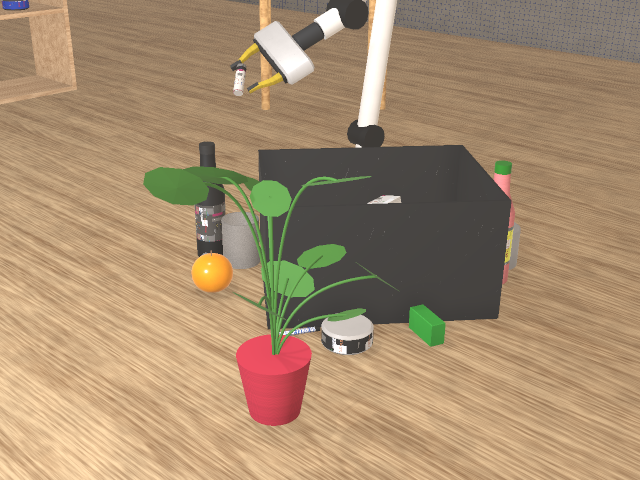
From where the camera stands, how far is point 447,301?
54.16 inches

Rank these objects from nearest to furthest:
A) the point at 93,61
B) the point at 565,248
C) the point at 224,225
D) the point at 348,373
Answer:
1. the point at 348,373
2. the point at 224,225
3. the point at 565,248
4. the point at 93,61

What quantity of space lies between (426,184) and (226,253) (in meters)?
0.418

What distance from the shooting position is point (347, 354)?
1285mm

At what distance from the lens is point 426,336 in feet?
4.325

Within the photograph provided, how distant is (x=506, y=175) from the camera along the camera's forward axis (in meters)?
1.443

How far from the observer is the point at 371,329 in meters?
1.299

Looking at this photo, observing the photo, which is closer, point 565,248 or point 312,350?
point 312,350

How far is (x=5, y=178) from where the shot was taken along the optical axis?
6.645ft

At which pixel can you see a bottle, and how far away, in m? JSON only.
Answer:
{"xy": [209, 209], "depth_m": 1.561}

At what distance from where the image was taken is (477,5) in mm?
3793

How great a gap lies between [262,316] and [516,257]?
52.6cm

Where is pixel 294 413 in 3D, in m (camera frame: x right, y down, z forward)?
(-0.036, 0.242, 1.127)

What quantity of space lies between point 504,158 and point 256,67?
1.356 m

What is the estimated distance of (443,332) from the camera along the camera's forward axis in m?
1.313

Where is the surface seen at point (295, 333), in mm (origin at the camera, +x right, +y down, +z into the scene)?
(-41, 155, 1341)

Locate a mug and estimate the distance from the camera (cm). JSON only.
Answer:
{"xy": [240, 240], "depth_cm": 154.4}

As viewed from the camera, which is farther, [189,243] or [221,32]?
[221,32]

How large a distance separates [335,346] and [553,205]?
0.837 metres
